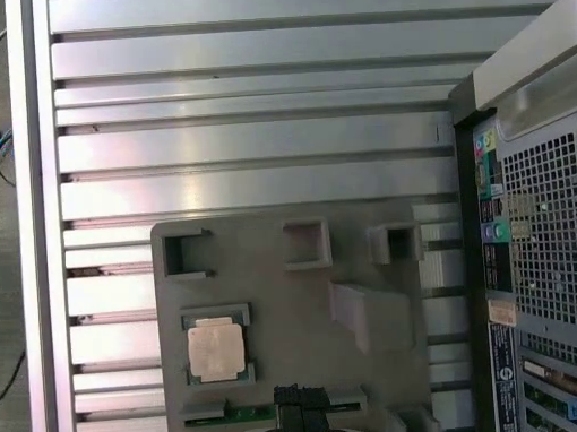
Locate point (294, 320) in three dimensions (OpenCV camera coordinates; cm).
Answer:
(0.5, 8.6, 36.4)

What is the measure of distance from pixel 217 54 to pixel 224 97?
37mm

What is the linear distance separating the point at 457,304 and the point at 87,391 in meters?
0.32

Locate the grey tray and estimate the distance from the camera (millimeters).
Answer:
(285,320), 363 millimeters

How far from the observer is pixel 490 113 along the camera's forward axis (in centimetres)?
33.9

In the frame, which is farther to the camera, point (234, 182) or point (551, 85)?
point (234, 182)

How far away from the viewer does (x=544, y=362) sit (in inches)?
12.25

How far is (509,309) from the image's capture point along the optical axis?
13.02 inches

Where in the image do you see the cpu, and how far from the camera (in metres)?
(218, 350), 0.343 metres

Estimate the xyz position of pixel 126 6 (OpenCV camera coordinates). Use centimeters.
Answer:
(-13.8, -17.8, 38.1)

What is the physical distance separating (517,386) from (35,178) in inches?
16.97

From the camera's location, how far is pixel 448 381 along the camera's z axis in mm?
374

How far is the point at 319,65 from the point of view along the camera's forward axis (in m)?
0.39

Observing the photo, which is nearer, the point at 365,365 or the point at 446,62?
the point at 365,365

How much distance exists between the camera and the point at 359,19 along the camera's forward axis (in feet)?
1.28

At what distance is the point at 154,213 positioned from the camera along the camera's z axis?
14.53 inches

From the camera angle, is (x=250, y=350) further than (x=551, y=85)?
Yes

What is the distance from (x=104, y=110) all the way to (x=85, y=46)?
0.06m

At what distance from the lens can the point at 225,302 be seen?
36.1 centimetres
